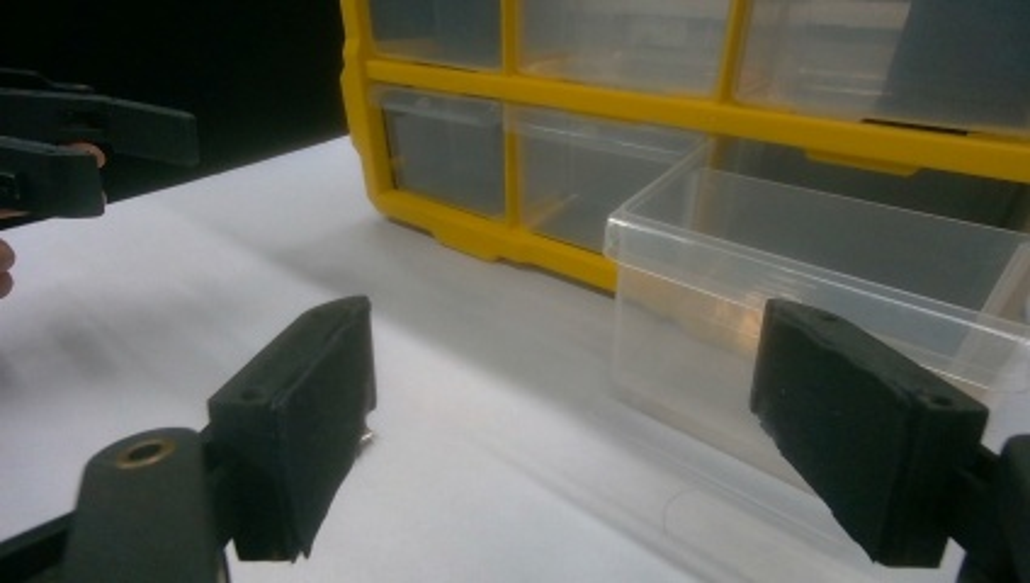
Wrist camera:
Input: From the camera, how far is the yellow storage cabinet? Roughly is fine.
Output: 32 centimetres.
